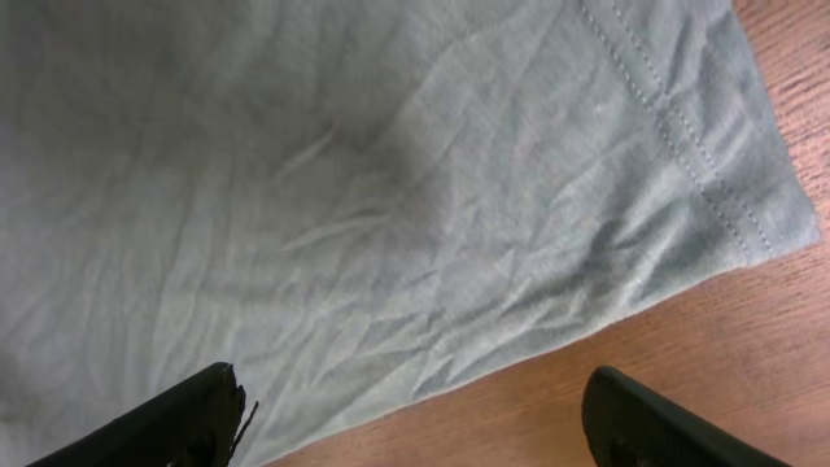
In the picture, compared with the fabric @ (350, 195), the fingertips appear lower.
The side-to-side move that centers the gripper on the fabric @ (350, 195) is 22 millimetres left.
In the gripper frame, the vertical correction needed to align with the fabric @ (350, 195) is 19 millimetres up.
